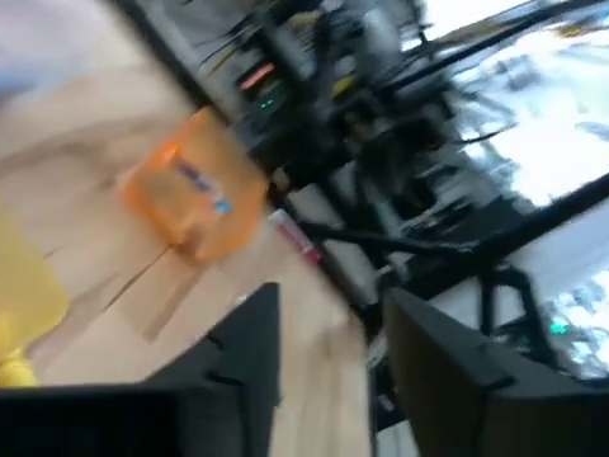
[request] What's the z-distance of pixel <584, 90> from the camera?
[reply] 13.0 ft
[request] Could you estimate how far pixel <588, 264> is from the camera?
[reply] 11.7 ft
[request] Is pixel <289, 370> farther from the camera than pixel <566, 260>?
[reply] Nope
